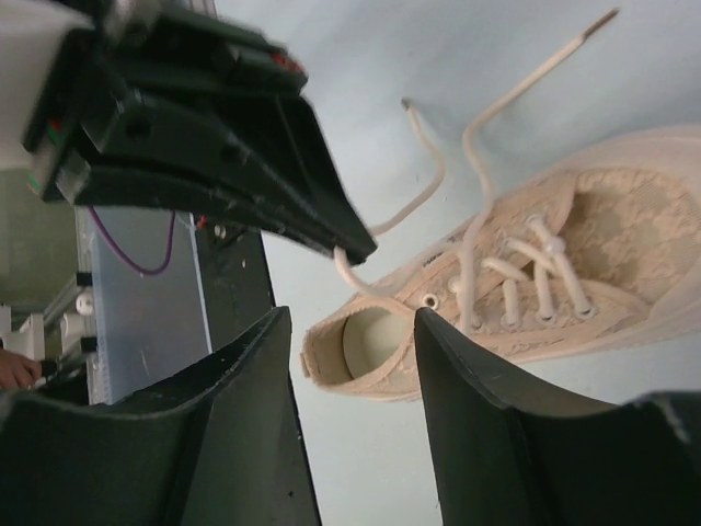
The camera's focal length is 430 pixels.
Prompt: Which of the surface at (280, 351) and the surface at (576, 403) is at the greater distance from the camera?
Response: surface at (280, 351)

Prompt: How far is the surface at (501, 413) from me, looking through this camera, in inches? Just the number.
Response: 2.4

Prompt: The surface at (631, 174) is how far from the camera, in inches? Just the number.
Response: 7.0

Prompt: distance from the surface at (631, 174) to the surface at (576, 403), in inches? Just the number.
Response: 5.9

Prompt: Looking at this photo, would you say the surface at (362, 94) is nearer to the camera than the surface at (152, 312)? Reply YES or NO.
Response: YES

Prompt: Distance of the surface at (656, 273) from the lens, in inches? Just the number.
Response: 6.8

